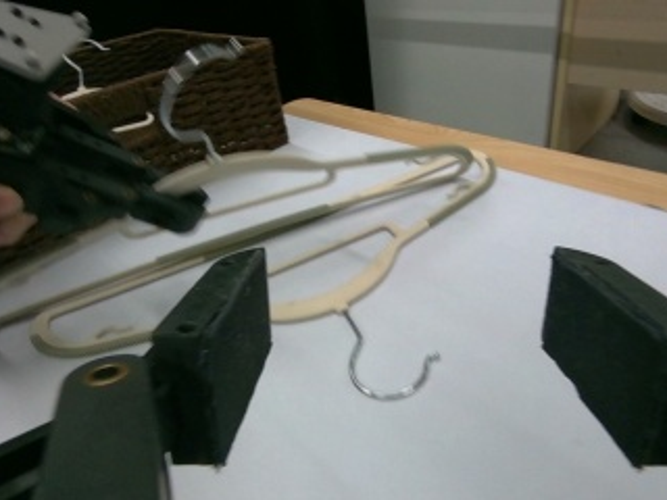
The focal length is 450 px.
Is the camera more than 130 mm away from pixel x=28, y=134? Answer yes or no.
Answer:
yes
I'm wondering how far pixel x=28, y=134 is from pixel x=440, y=413.
Answer:
256 mm
camera to pixel x=269, y=78 distance pls
Answer:
500 mm
Checking: how far is pixel x=392, y=28 from my camera right now?
Answer:
1600 mm
Camera-to-pixel x=426, y=198 range?
Answer:
398 mm
Of pixel x=240, y=338 and pixel x=440, y=413, which sits deeper in the scene?
Answer:
pixel x=440, y=413
How far into the scene is pixel x=82, y=107, counting from the camera?
Answer:
394 mm
